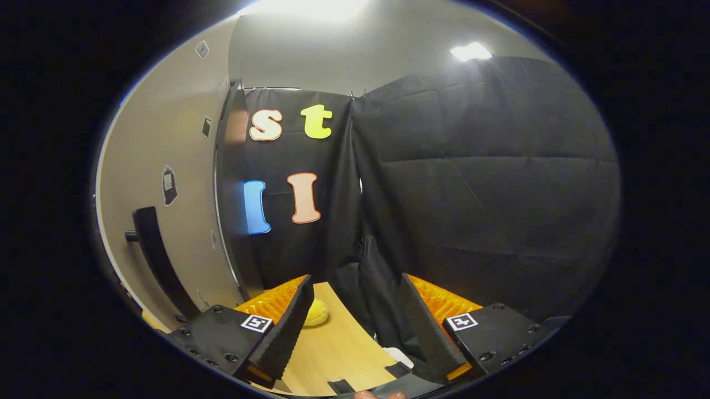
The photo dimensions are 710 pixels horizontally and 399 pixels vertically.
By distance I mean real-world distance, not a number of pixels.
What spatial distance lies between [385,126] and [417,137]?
221 mm

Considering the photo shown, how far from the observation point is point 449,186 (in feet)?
1.906

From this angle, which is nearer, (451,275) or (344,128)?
(451,275)

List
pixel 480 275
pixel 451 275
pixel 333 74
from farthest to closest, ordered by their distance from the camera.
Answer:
pixel 333 74
pixel 451 275
pixel 480 275

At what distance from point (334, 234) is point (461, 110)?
0.985 meters

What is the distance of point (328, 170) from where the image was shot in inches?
40.56

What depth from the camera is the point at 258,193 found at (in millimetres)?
797

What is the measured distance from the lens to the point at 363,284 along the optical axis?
3.109 feet

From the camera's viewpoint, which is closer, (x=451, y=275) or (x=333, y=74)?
(x=451, y=275)

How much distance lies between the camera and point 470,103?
0.454 meters

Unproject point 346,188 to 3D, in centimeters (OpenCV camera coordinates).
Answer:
(-4.6, -9.8, 103.6)

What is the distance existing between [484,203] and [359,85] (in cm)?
126.0

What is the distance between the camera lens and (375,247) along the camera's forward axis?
948 mm

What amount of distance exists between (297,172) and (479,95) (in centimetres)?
98.7

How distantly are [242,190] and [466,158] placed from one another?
2.701 feet

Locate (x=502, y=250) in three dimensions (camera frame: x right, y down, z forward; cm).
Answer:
(48.9, 17.8, 41.1)

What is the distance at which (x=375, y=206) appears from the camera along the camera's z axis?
91.1 cm

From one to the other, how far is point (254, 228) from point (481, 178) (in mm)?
1009

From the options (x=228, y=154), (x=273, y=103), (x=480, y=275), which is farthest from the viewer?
(x=273, y=103)

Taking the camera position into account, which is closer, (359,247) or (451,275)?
(451,275)

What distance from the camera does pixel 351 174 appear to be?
3.361ft

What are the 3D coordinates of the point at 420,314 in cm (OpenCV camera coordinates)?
(4.2, 8.0, 8.5)

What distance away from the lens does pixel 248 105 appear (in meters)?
0.721
